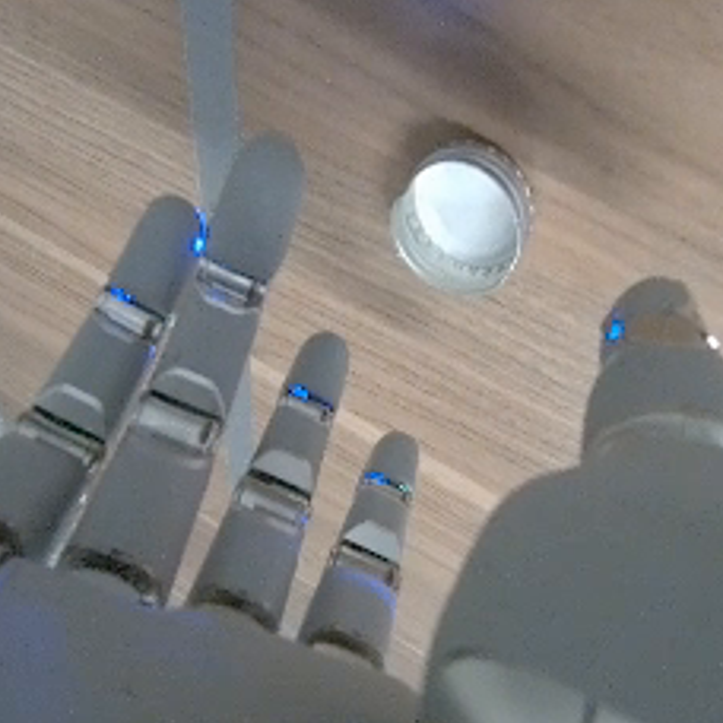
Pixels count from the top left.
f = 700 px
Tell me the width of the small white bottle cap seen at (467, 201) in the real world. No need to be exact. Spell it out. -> Three centimetres
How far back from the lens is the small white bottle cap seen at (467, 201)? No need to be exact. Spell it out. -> Nineteen centimetres
